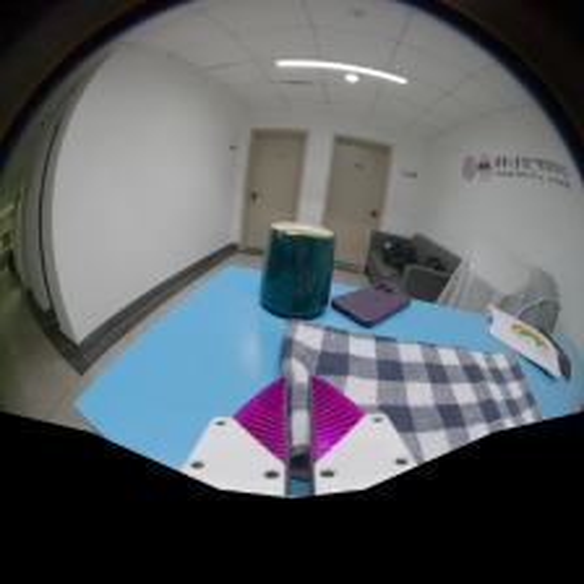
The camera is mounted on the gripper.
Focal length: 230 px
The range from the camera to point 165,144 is 158 cm.
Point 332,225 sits 356 cm from the camera.
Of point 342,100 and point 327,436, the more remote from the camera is point 342,100.
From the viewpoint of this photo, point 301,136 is 313 cm away.
